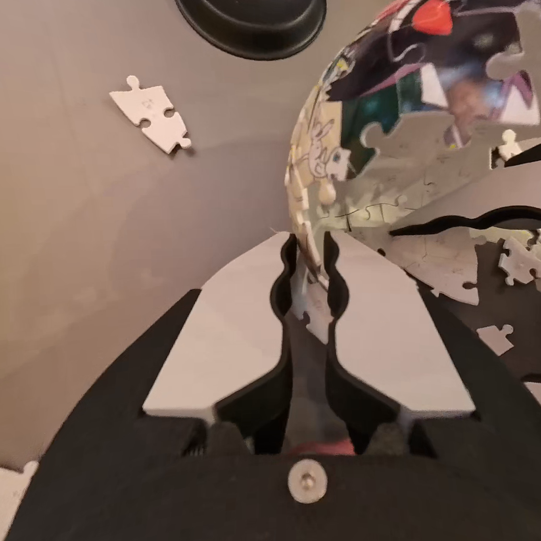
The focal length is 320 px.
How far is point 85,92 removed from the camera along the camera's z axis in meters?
0.173

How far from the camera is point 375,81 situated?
7.6 centimetres

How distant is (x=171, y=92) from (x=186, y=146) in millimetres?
34

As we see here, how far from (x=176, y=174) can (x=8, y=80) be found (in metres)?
0.088

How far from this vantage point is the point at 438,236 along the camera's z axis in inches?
7.01

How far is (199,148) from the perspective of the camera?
0.577 ft

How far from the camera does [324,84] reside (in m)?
0.095

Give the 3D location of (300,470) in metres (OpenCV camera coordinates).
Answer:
(0.005, 0.032, 0.052)

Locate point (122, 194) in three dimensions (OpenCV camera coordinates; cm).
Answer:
(-7.2, -3.9, 16.9)

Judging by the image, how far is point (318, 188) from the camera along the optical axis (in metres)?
0.101

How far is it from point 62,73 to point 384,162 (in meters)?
0.169

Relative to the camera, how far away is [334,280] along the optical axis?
10.1 cm

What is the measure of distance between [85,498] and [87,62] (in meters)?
0.197

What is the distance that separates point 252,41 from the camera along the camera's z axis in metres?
0.179

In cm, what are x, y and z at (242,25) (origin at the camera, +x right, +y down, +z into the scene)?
(-1.4, -13.5, 17.4)

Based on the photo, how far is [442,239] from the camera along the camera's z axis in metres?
0.177
